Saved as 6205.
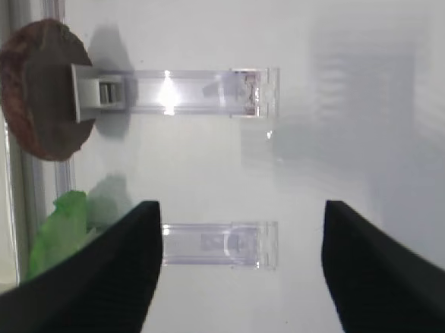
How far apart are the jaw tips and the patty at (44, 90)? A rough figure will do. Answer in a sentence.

The distance separating the patty at (44, 90) from the fingertips is 16 cm.

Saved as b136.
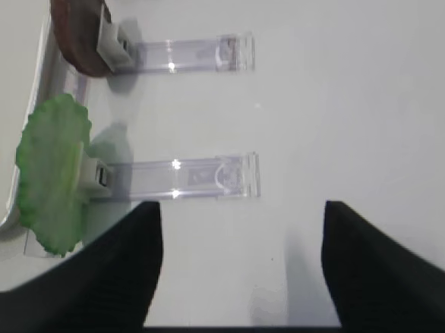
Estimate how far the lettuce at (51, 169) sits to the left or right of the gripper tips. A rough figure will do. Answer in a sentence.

In the left-right direction, the lettuce at (51, 169) is displaced from the claw by 13 cm left.

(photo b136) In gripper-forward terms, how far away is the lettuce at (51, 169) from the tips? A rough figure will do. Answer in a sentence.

The lettuce at (51, 169) lies ahead of the gripper tips, along the gripper axis, by 13 cm.

